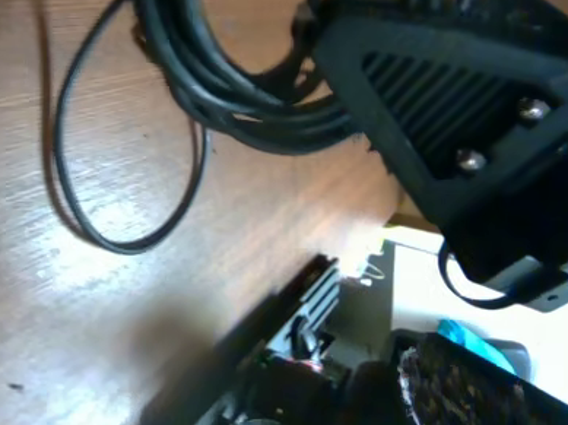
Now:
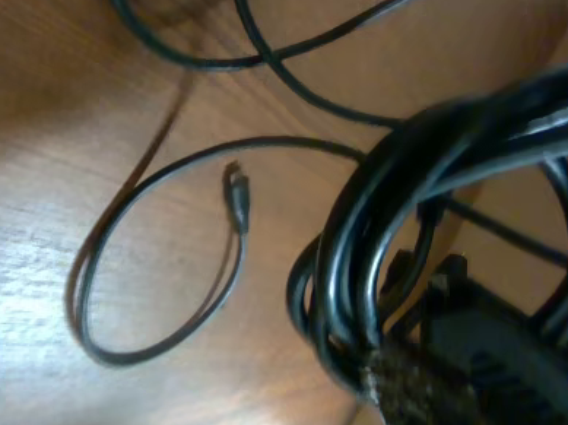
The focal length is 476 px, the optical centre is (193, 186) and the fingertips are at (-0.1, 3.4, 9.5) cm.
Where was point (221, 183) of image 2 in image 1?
[136, 47]
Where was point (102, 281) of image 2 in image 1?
[86, 190]
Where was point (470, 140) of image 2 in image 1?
out of view
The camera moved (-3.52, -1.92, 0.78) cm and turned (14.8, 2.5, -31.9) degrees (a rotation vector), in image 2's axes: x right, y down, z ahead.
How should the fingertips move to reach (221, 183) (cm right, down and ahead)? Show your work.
In image 1: (136, 47)
Lens distortion: small
With the camera's turn undone = (136, 47) rotated by (-14.8, -2.5, 31.9) degrees = (165, 153)
Shift in x = 165 − 221 = -56 px
Pixels from centre = 165 − 193 = -28 px
Depth = (focal length × move right − pixels from centre × move ahead) / shift = (476 × (-3.52) − (-28) × 0.78) / (-56) = (-1675.52 − (-21.84)) / (-56) = -1653.68 / (-56) = 29.5 cm
Right of the camera = (x − centre x) × depth / focal length = (221 − 193) × 29.5 / 476 = 1.7 cm
Down from the camera = (y − centre y) × depth / focal length = (183 − 186) × 29.5 / 476 = -0.2 cm
Offset = (right, down, depth) − fingertips = (1.7, -0.2, 29.5) − (-0.1, 3.4, 9.5) = (1.8, -3.6, 20.0) cm
Between the fingers? no
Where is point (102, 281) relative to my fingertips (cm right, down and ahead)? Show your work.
In image 1: (86, 190)
Lens distortion: small
With the camera's turn undone = (86, 190) rotated by (-14.8, -2.5, 31.9) degrees = (43, 244)
Shift in x = 43 − 102 = -59 px
Pixels from centre = 43 − 193 = -150 px
Depth = (focal length × move right − pixels from centre × move ahead) / shift = (476 × (-3.52) − (-150) × 0.78) / (-59) = (-1675.52 − (-117)) / (-59) = -1558.52 / (-59) = 26.4 cm
Right of the camera = (x − centre x) × depth / focal length = (102 − 193) × 26.4 / 476 = -5.0 cm
Down from the camera = (y − centre y) × depth / focal length = (281 − 186) × 26.4 / 476 = 5.3 cm
Offset = (right, down, depth) − fingertips = (-5.0, 5.3, 26.4) − (-0.1, 3.4, 9.5) = (-4.9, 1.9, 16.9) cm
Between the fingers? no
